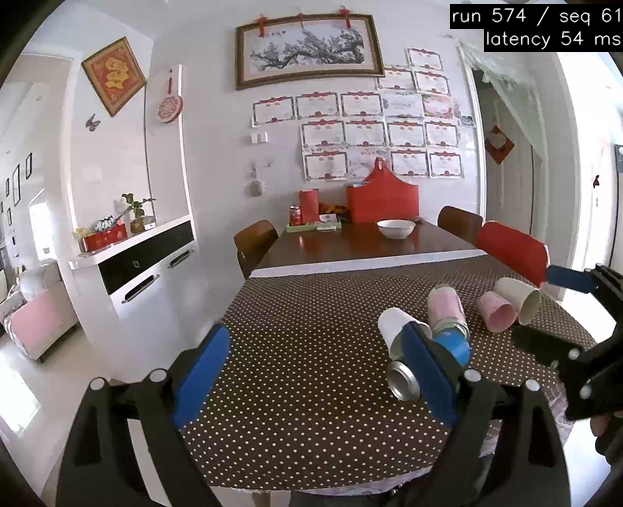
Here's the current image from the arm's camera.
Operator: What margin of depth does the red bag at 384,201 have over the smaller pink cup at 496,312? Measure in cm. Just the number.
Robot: 92.2
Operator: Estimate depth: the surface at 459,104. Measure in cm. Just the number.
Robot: 117.9
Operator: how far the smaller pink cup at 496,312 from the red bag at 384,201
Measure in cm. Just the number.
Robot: 101.8
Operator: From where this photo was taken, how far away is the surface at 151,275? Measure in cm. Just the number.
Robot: 107.1
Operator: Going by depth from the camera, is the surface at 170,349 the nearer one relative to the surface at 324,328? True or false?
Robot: False
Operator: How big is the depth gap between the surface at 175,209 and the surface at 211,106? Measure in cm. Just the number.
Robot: 22.5
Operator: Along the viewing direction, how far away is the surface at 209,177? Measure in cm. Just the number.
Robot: 145.3
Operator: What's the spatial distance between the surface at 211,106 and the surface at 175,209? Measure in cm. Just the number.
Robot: 78.0
